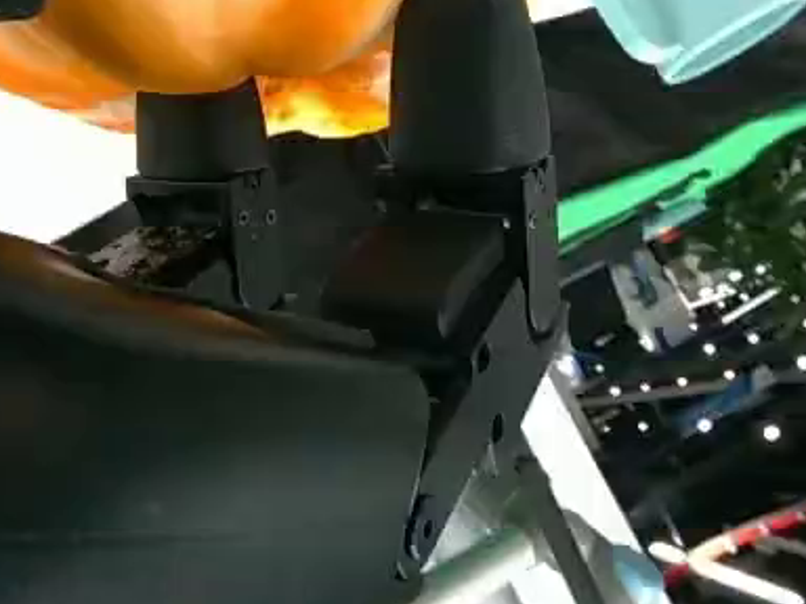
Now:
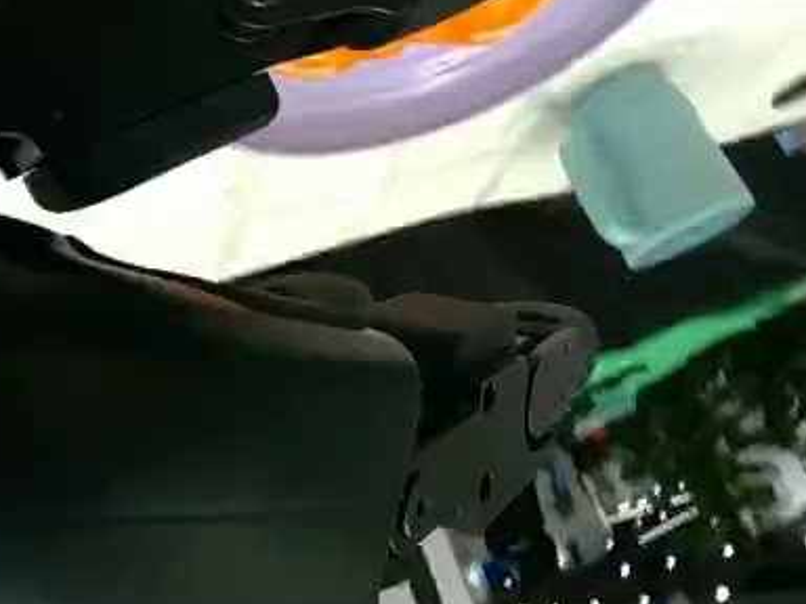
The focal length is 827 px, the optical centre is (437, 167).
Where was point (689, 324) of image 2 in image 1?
[750, 125]
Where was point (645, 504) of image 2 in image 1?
[726, 288]
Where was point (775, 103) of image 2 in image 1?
out of view
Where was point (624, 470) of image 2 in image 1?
[702, 261]
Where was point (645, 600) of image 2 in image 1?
[730, 375]
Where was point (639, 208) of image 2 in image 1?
[670, 19]
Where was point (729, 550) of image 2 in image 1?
out of view
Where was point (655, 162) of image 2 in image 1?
out of view
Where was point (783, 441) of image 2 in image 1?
out of view
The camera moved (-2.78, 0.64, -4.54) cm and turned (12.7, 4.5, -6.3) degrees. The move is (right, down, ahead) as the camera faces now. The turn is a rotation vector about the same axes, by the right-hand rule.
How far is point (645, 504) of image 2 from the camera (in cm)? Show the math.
In image 1: (726, 288)
Lens distortion: small
With the camera's turn undone = (726, 288) rotated by (-12.7, -4.5, 6.3) degrees = (645, 509)
Disparity in y = 509 - 504 = 5 px, too small to triangulate
Estimated depth ≈ 431.7 cm
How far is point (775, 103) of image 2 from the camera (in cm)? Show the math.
In image 1: out of view, so can't triangulate
Estimated depth ≈ 65.3 cm
